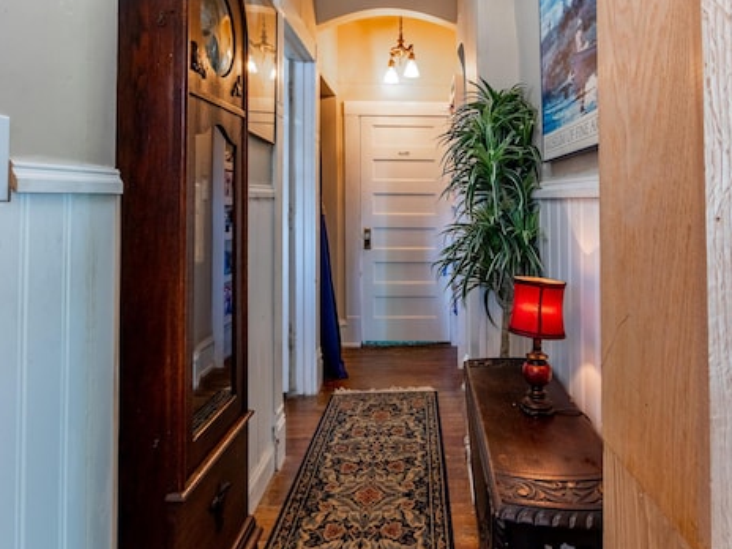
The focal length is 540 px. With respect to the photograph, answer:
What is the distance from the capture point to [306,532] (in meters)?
2.11

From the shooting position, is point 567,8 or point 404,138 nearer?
point 567,8

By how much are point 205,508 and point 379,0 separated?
162 inches

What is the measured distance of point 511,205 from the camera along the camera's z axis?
2.23 meters

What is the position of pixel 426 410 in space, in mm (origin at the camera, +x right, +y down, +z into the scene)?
(388, 887, 3558)

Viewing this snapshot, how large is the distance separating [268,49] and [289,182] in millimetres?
1465

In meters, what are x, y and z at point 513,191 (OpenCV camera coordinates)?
(0.60, -0.34, 2.26)

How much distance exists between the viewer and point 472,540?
82.8 inches

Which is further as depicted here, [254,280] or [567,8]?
[254,280]

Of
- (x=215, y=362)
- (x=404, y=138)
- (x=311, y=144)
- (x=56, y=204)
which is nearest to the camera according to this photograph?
(x=56, y=204)

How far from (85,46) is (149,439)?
0.88 m

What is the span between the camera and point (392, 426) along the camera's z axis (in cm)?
328

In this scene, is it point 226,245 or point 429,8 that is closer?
point 226,245

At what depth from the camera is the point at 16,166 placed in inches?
34.2

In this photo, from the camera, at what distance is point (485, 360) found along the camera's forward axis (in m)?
2.23

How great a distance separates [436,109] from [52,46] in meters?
5.00

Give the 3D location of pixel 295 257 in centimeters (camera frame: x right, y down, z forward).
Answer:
(-51, -12, 389)

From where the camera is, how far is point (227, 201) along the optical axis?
5.64 ft

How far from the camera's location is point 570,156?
1.81 metres

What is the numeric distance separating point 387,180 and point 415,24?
158 cm

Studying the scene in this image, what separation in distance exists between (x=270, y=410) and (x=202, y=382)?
125cm

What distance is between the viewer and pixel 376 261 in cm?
569

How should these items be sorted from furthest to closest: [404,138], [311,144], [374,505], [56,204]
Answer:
[404,138] > [311,144] > [374,505] > [56,204]
